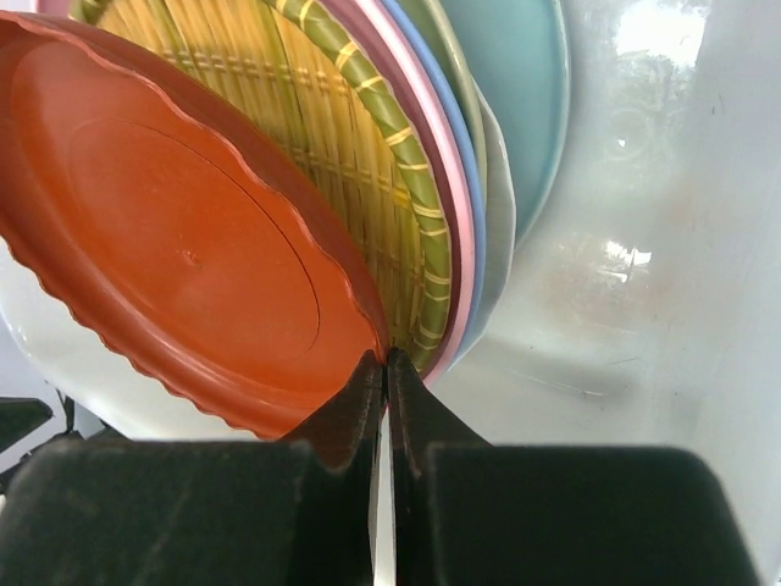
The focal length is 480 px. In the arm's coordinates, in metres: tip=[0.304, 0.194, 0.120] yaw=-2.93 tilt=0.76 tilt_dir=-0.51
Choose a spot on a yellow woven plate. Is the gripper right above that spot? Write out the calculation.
Yellow woven plate: pixel (281, 60)
Where the gripper would land: (417, 338)
Offset right in the picture ≈ -0.037 m
Offset up in the picture ≈ 0.085 m
Picture right, in the arm's axes = (cos(yaw), sin(yaw)) = (cos(-2.93), sin(-2.93)) = (-0.978, -0.210)
Picture up, in the arm's axes = (-sin(yaw), cos(yaw)) = (0.210, -0.978)
Move = offset right * picture right + offset up * picture up = -0.037 * (-0.978, -0.210) + 0.085 * (0.210, -0.978) = (0.054, -0.075) m
Goal = tip + move = (0.304, 0.194) + (0.054, -0.075) = (0.358, 0.119) m
Length of the move = sqrt(0.054^2 + (-0.075)^2) = 0.092 m
Lined up (within 0.02 m)? 0.092 >= 0.02, so no
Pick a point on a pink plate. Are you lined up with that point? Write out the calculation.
Pink plate: pixel (372, 27)
Where the gripper would land: (417, 338)
Offset right in the picture ≈ -0.001 m
Offset up in the picture ≈ 0.090 m
Picture right, in the arm's axes = (cos(yaw), sin(yaw)) = (cos(-2.93), sin(-2.93)) = (-0.978, -0.210)
Picture up, in the arm's axes = (-sin(yaw), cos(yaw)) = (0.210, -0.978)
Move = offset right * picture right + offset up * picture up = -0.001 * (-0.978, -0.210) + 0.090 * (0.210, -0.978) = (0.020, -0.088) m
Goal = tip + move = (0.304, 0.194) + (0.020, -0.088) = (0.324, 0.106) m
Length of the move = sqrt(0.020^2 + (-0.088)^2) = 0.090 m
Lined up (within 0.02 m)? 0.090 >= 0.02, so no
